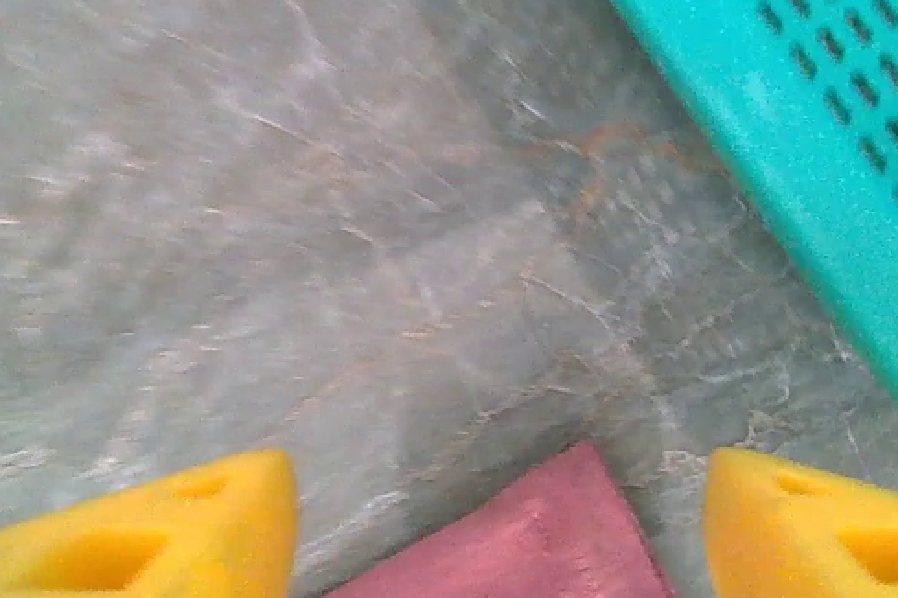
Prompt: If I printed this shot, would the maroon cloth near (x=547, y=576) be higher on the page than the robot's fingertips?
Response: nope

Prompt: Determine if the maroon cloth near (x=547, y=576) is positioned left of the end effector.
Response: nope

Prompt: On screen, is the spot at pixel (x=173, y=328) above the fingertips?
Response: yep

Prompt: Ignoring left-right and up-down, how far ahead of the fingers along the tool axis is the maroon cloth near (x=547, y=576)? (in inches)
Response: 1.9 inches

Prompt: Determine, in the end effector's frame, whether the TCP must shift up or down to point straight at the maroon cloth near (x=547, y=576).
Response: down

